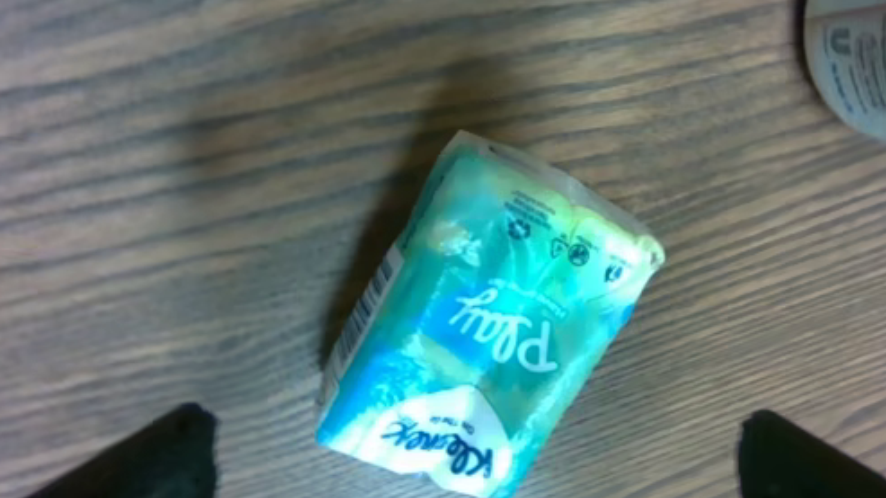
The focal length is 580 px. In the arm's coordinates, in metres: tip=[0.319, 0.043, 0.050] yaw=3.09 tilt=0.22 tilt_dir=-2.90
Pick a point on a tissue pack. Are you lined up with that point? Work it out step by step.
Tissue pack: pixel (489, 326)
Spot straight below the gripper: (470, 364)
Offset right in the picture ≈ 0.005 m
Offset up in the picture ≈ 0.007 m
Picture right, in the arm's axes = (cos(yaw), sin(yaw)) = (cos(3.09), sin(3.09)) = (-0.999, 0.052)
Picture up, in the arm's axes = (-sin(yaw), cos(yaw)) = (-0.052, -0.999)
Move = offset right · picture right + offset up · picture up = 0.005 · (-0.999, 0.052) + 0.007 · (-0.052, -0.999) = (-0.005, -0.007) m
Target = tip + move = (0.319, 0.043) + (-0.005, -0.007) = (0.314, 0.036) m
Distance to move = √((-0.005)² + (-0.007)²) = 0.009 m
Lined up (within 0.02 m)? 0.009 < 0.02, so yes
